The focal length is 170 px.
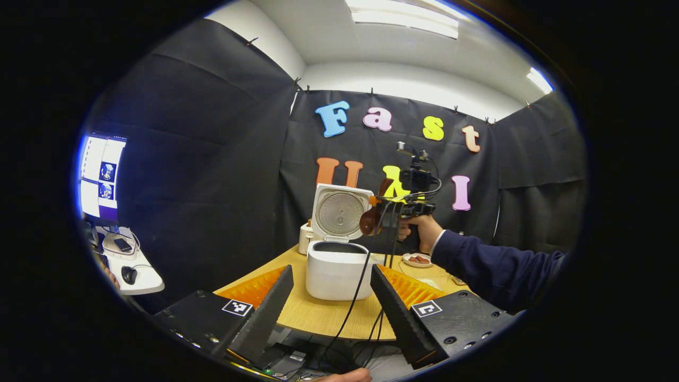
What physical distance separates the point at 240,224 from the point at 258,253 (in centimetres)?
27.4

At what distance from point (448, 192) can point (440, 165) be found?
0.757 ft

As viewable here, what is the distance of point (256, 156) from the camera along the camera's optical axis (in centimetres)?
90.8

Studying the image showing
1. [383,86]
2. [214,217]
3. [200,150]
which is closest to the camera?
[200,150]

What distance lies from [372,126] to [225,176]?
1044 mm

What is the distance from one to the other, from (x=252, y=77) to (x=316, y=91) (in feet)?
2.085

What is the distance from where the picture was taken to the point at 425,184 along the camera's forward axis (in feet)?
1.248

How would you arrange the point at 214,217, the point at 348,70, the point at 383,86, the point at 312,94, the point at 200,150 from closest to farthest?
the point at 200,150
the point at 214,217
the point at 312,94
the point at 383,86
the point at 348,70

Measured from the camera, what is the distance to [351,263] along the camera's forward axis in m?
0.387

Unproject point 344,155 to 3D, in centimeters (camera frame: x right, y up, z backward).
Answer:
(4.0, 29.9, -114.6)

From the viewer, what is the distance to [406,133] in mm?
1115

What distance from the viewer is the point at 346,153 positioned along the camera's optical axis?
114.7 cm

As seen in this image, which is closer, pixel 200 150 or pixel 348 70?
pixel 200 150

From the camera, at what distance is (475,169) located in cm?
94.2

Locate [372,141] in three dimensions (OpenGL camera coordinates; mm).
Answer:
(243, 425, -1143)

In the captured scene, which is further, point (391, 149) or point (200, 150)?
point (391, 149)

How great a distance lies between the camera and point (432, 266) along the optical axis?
0.725m

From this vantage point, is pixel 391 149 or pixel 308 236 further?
pixel 391 149

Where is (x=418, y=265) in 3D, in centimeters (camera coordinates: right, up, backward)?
(40.4, -40.9, -71.6)

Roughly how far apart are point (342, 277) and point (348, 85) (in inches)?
73.12

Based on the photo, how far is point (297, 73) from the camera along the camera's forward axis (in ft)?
5.416

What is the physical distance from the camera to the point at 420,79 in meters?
1.546

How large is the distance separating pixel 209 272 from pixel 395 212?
3.119ft
